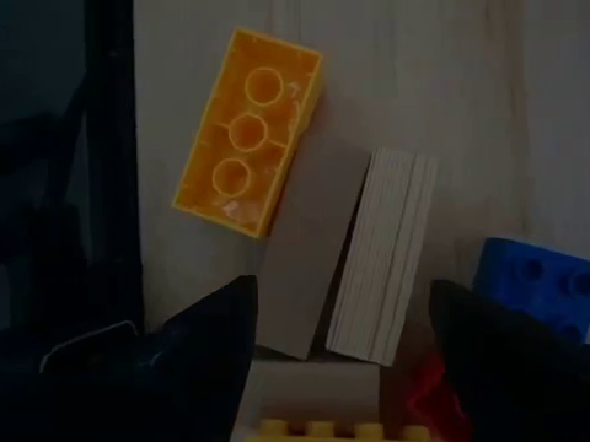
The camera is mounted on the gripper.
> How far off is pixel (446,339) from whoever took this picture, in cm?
Its depth is about 9.4 cm.
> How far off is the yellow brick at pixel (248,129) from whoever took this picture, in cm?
Its depth is about 13.4 cm.
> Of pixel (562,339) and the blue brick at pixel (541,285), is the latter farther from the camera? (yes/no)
Yes.
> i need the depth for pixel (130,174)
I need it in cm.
That's 16.1 cm.
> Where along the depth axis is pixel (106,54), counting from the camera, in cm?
Maybe 16.3 cm.
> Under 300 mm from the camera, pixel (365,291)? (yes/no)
Yes.
